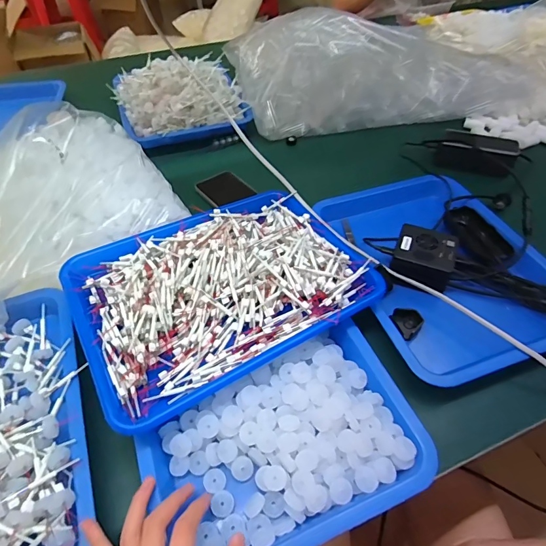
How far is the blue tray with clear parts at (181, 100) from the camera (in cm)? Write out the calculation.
Endpoints: (116, 104), (247, 105)
Actual span: about 27.8 cm
Apparent span = sqrt((247 - 116)^2 + (105 - 104)^2) = 131 px
Focal length: about 380 px
Depth = focal length * actual span / apparent span = 380 * 27.8 / 131 = 80.6 cm
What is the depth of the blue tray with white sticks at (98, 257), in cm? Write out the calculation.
Endpoints: (90, 377), (383, 278)
Actual span: about 37.7 cm
Apparent span = sqrt((383 - 90)^2 + (377 - 278)^2) = 309 px
Depth = focal length * actual span / apparent span = 380 * 37.7 / 309 = 46.4 cm
